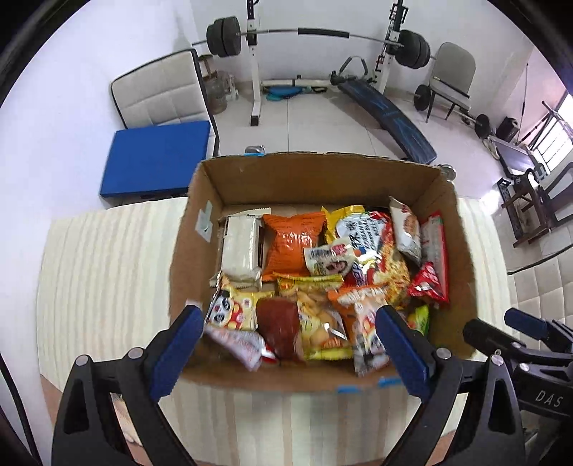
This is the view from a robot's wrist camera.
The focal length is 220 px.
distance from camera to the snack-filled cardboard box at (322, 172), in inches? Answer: Looks like 10.6 in.
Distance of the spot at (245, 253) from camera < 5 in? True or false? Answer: False.
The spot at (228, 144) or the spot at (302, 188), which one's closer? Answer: The nearer one is the spot at (302, 188).
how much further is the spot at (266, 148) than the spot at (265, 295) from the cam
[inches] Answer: Roughly 41.8 in farther from the camera.
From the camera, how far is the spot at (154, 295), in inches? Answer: Close to 11.7 in.
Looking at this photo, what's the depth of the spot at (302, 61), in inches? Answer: That's 52.1 in.
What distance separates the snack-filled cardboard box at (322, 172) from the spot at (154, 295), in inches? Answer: That's roughly 12.3 in.
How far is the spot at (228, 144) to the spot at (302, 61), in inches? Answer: Roughly 37.4 in in a straight line.
